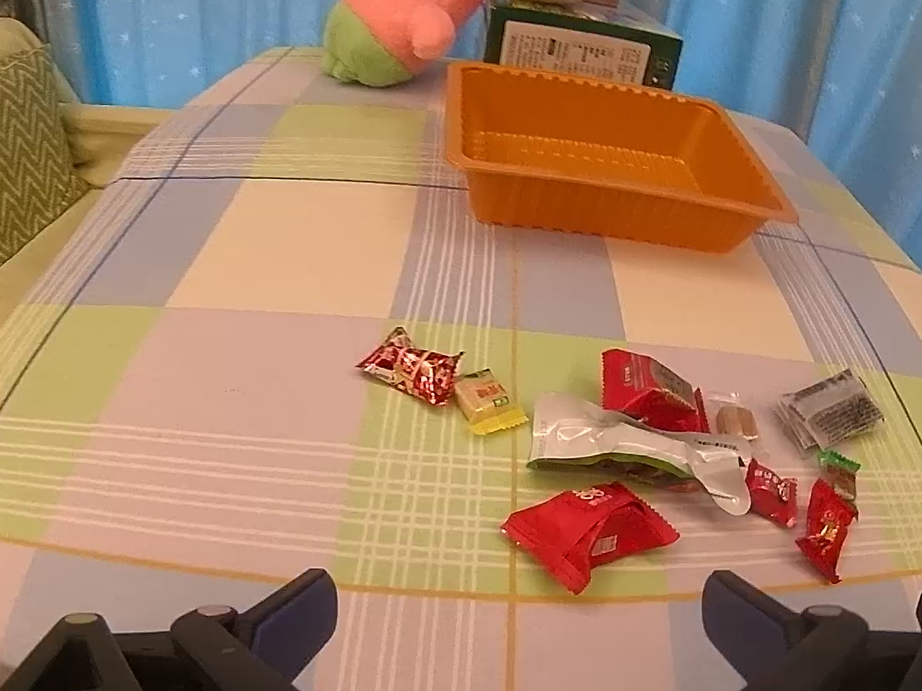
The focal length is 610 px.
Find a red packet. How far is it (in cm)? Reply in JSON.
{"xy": [590, 534], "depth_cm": 25.0}
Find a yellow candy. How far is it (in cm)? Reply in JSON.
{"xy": [487, 401], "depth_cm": 30.8}
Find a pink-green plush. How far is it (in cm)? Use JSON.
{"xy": [398, 25], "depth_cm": 54.8}
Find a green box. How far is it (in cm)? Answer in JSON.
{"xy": [579, 47], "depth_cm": 53.8}
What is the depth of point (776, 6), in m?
0.712
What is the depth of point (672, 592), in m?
0.266
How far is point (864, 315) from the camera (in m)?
0.461
